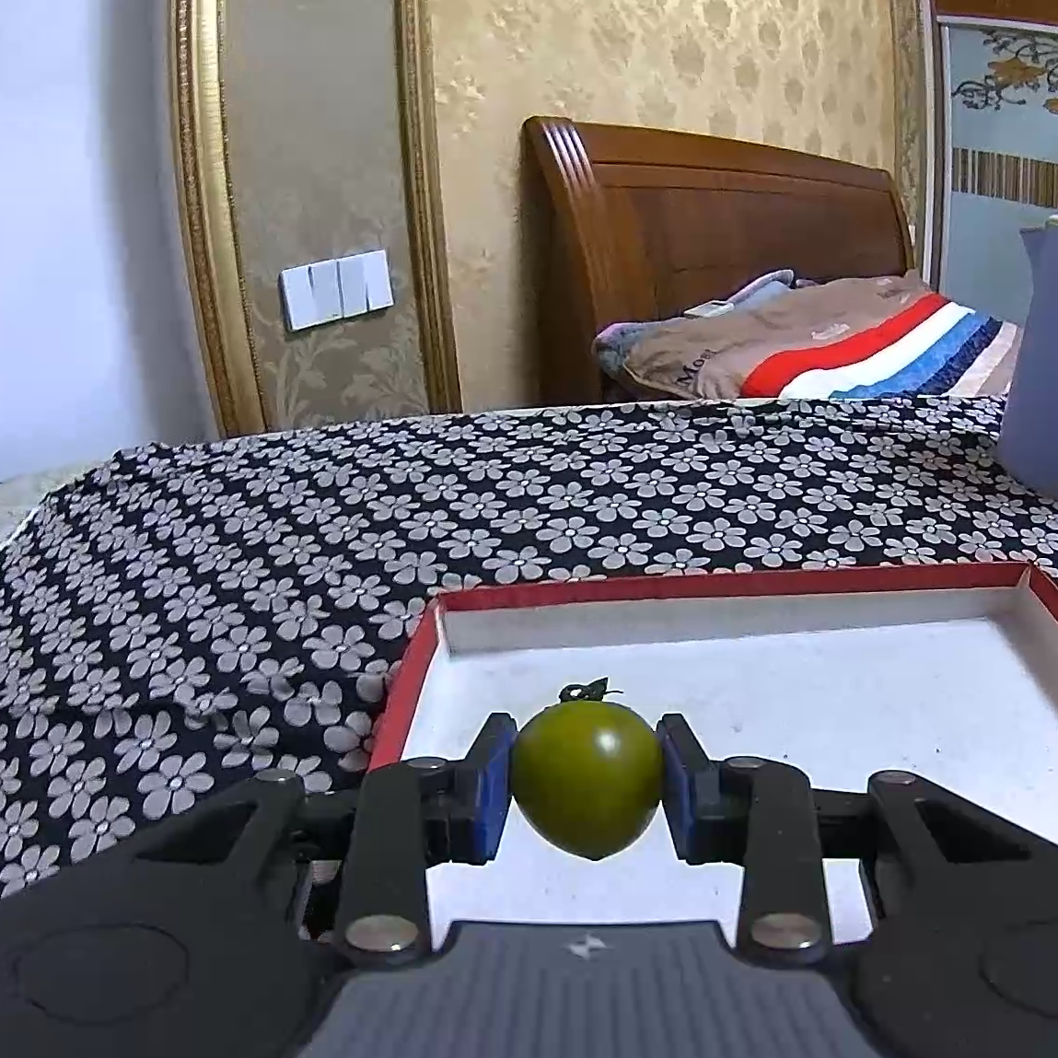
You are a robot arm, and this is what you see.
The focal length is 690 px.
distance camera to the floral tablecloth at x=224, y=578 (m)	0.41
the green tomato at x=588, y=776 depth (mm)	129
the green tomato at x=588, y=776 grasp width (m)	0.03
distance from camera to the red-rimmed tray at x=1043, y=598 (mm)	306
